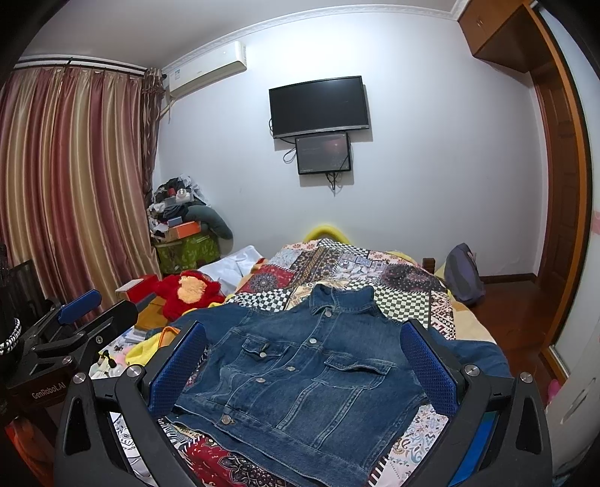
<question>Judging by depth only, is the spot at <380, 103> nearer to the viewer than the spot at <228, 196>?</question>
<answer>Yep</answer>
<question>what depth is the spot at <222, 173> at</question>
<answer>The estimated depth of the spot at <222, 173> from the camera is 191 cm.</answer>
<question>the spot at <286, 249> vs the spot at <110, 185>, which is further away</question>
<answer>Measured from the camera, the farther of the spot at <286, 249> and the spot at <110, 185> is the spot at <110, 185>.</answer>
